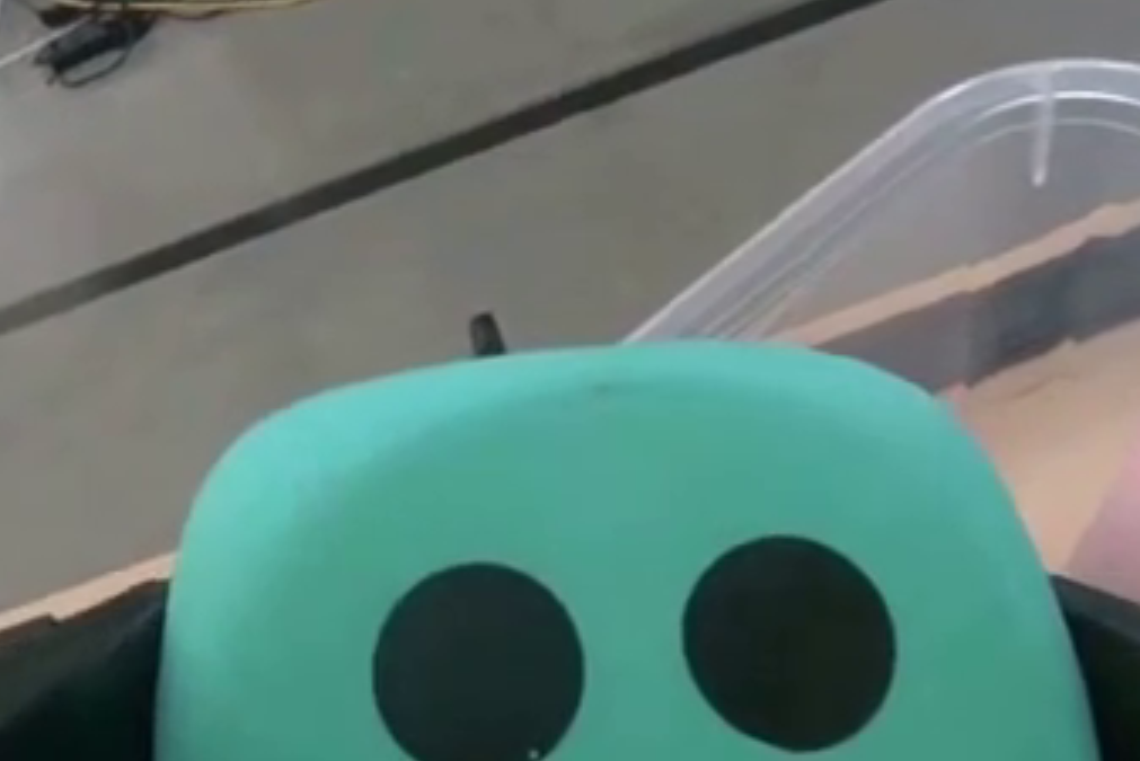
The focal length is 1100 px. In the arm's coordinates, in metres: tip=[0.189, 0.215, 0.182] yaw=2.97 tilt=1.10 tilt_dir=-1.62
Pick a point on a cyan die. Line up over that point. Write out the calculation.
Cyan die: pixel (627, 698)
Spot straight below the gripper: (615, 624)
Gap right in the picture ~ 0.003 m
Gap up in the picture ~ -0.018 m
Picture right, in the arm's axes = (cos(yaw), sin(yaw)) = (cos(2.97), sin(2.97)) = (-0.985, 0.171)
Picture up, in the arm's axes = (-sin(yaw), cos(yaw)) = (-0.171, -0.985)
Move = gap right * picture right + gap up * picture up = 0.003 * (-0.985, 0.171) + (-0.018) * (-0.171, -0.985) = (0.000, 0.018) m
Target = tip + move = (0.189, 0.215) + (0.000, 0.018) = (0.189, 0.233) m
Length of the move = sqrt(0.000**2 + 0.018**2) = 0.018 m
Lined up before moving (within 0.02 m)? 0.018 < 0.02, so yes
